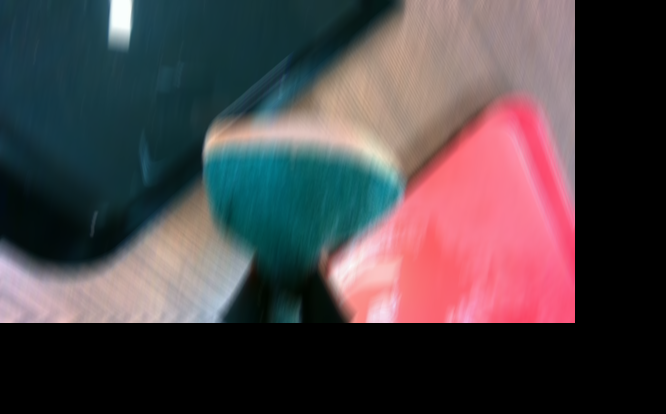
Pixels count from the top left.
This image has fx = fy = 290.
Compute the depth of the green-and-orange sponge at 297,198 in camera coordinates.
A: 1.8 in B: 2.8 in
B

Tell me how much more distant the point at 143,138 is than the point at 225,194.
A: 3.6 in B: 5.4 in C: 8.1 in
A

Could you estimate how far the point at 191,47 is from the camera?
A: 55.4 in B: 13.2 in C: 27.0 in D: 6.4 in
D

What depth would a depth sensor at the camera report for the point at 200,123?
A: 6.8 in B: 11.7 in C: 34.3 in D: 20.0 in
A

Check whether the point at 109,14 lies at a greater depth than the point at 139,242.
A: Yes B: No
B

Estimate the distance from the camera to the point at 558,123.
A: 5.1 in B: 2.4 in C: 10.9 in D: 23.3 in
C

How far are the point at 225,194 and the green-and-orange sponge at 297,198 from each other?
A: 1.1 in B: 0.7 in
B

